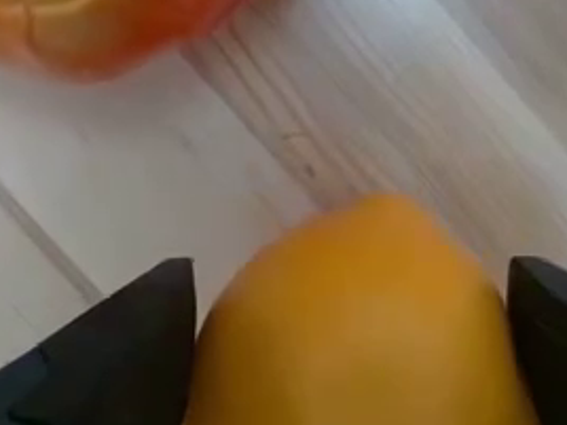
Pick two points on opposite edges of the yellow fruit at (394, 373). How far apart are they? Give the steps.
Physical size ≈ 4.4 cm
Edge pixels: (195, 373), (515, 373)
Size in pixels = 515 - 195 = 320 px
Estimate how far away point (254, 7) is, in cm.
13.3
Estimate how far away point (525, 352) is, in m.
0.099
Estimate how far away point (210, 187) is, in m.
0.137
